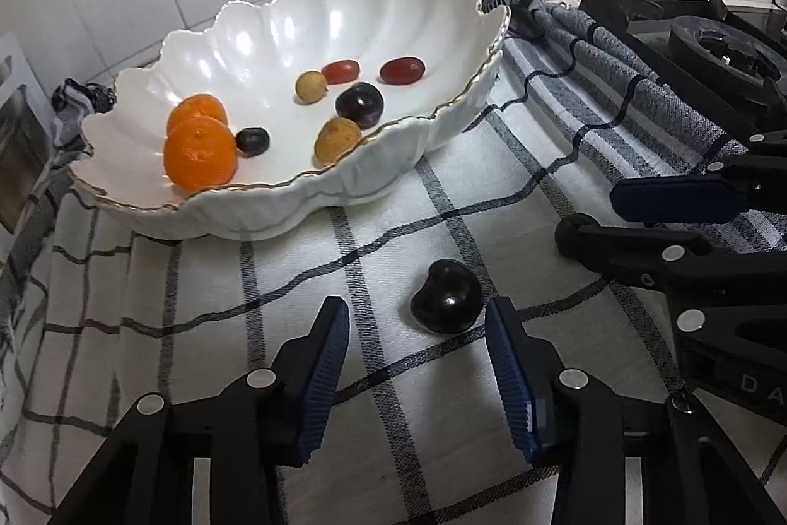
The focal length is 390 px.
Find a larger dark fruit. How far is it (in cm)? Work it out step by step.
Location: (446, 303)
Edges: (432, 330), (467, 267)
Size in the image = √((467 - 432)² + (330 - 267)²) = 72 px
Actual size ≈ 2.7 cm
Distance = focal length × actual size / size in the image = 390 × 2.7 / 72 = 14.6 cm
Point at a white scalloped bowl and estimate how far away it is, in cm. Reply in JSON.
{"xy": [250, 58], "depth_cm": 29.9}
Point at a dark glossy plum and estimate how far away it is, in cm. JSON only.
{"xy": [254, 141], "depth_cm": 22.3}
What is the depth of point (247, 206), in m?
0.13
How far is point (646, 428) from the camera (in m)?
0.06
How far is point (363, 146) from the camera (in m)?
0.12
